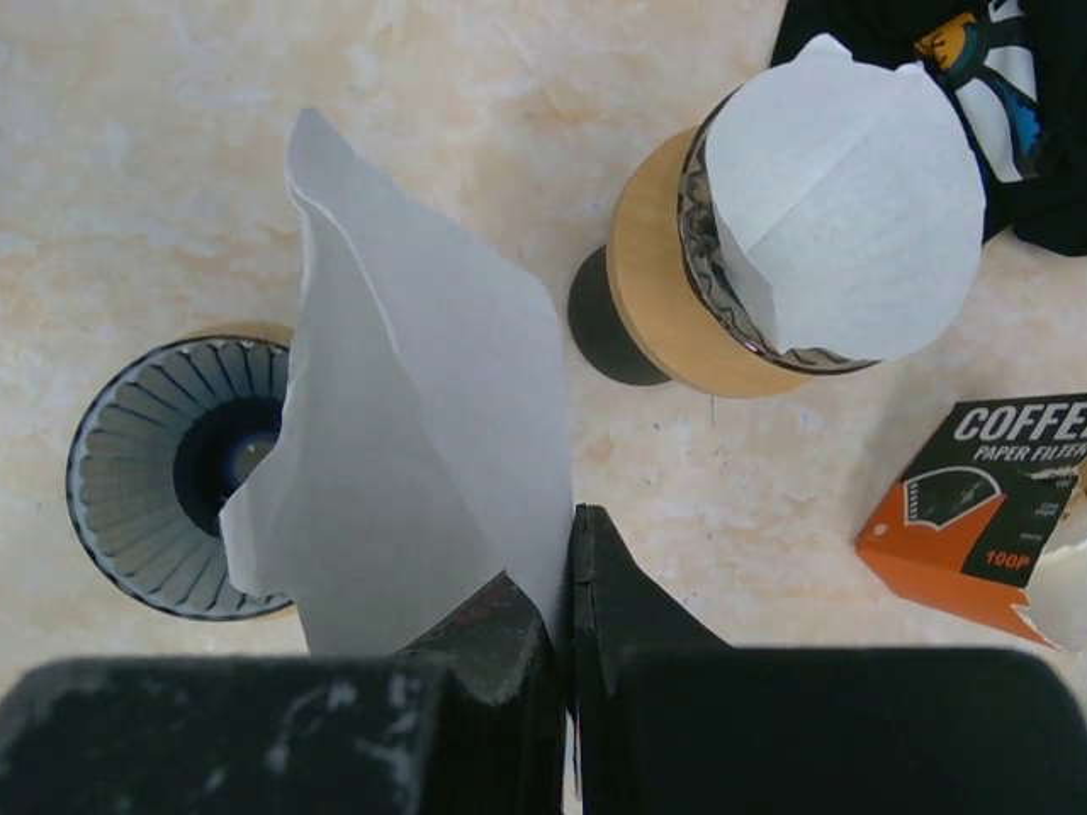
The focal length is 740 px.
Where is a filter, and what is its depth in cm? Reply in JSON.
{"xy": [179, 428], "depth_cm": 28.0}
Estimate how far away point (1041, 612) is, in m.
0.375
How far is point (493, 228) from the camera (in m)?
0.431
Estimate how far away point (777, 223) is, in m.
0.294
